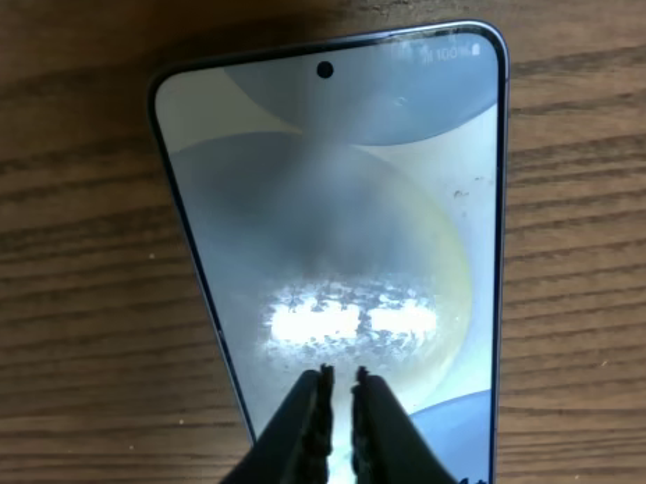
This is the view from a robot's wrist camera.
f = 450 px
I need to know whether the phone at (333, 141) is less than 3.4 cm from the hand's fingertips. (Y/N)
N
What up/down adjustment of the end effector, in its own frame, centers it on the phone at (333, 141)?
4.7 cm up
